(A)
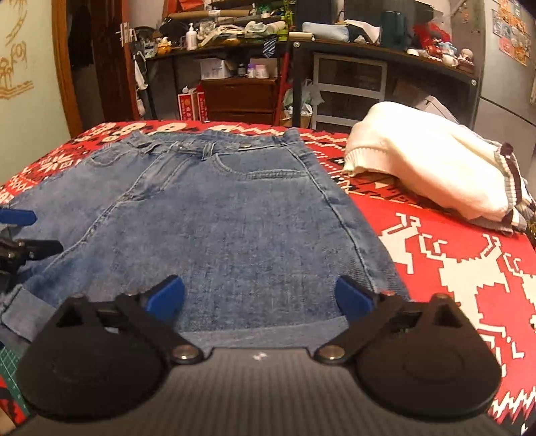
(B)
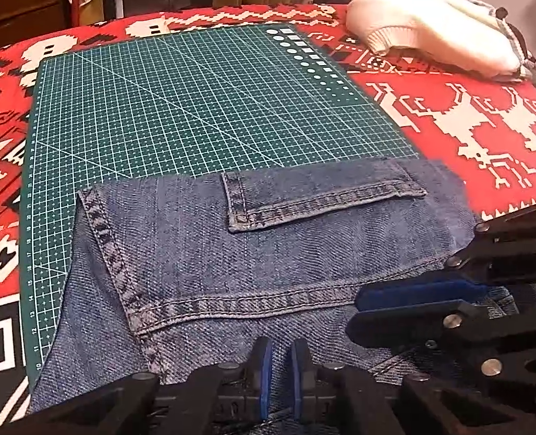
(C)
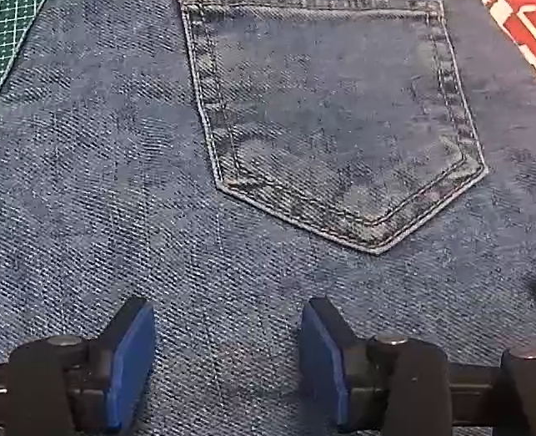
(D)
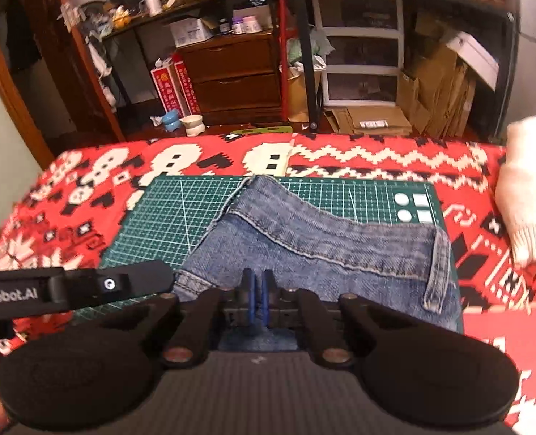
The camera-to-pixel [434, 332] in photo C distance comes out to nineteen centimetres.
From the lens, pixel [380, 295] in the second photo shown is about seventeen centimetres away.
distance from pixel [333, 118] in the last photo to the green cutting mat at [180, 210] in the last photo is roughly one hundred seventeen centimetres
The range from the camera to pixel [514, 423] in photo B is six centimetres.
